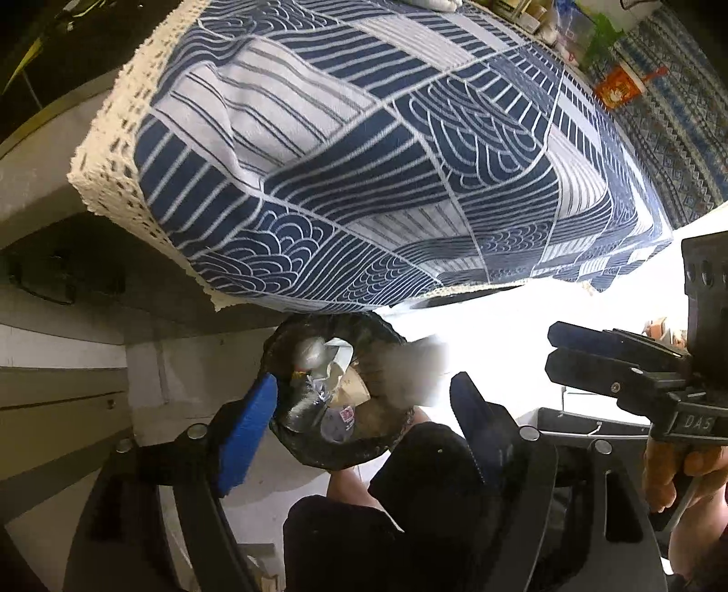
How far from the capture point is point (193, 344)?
79.3cm

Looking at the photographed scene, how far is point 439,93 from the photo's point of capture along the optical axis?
11.3 cm

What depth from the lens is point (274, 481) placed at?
0.81m

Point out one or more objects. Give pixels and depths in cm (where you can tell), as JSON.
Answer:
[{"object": "blue-and-white patterned cloth", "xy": [364, 150], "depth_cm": 10.2}, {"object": "blurred grey wad", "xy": [417, 374]}, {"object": "black liner", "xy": [280, 432], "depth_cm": 36.9}]

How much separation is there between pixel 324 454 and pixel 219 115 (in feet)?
1.45

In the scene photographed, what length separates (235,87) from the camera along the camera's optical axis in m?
0.08

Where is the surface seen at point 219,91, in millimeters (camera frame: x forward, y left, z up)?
(74, 57, 82)

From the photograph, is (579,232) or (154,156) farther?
(579,232)

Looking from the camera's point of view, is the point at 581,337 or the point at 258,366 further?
the point at 258,366

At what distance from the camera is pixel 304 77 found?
0.288 ft

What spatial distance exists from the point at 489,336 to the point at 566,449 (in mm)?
1172

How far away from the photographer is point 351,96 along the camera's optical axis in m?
0.09

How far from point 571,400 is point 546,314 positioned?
1.715 feet

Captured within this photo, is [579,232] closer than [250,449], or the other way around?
[250,449]

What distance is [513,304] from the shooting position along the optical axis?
1.19 meters

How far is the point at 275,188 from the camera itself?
0.372 feet

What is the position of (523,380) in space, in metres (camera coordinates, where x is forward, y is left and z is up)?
(1.153, -0.754, -0.364)

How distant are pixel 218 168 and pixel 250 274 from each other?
82 millimetres
